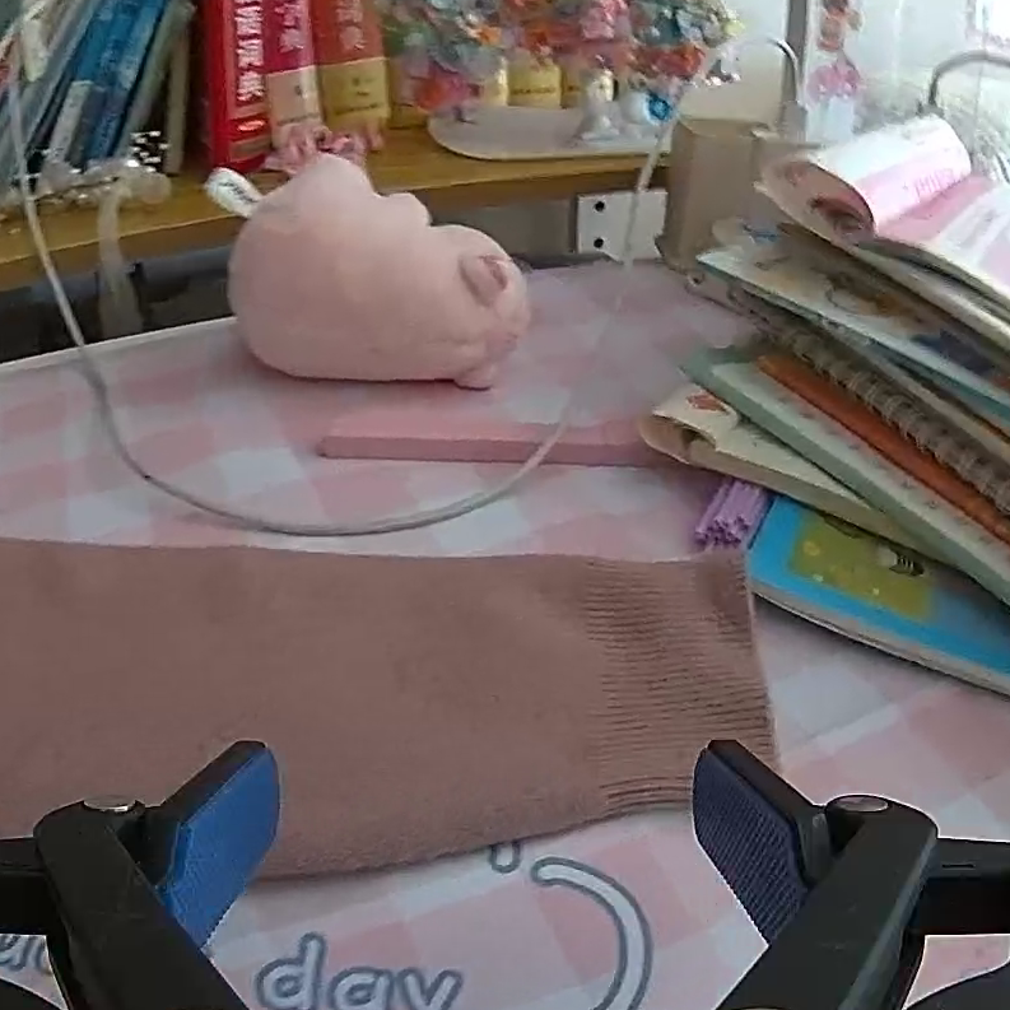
The span of the pink soft toy along its longest direction is 0.107 m.
The span of the pink soft toy from edge to edge is 0.072 m.
